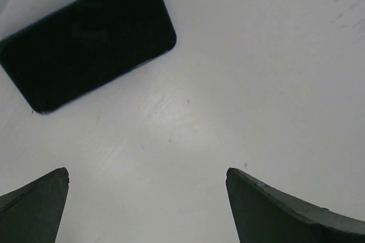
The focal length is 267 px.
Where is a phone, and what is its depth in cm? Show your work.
Pixel: (86, 41)
Edge pixels: (13, 82), (164, 3)
Apparent size = sqrt((164 - 13)**2 + (82 - 3)**2) = 170 px
True size ~ 14.7 cm
Depth = focal length * true size / apparent size = 267 * 14.7 / 170 = 23.1 cm
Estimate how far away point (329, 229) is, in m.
0.066
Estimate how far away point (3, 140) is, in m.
0.256
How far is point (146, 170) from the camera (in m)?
0.298
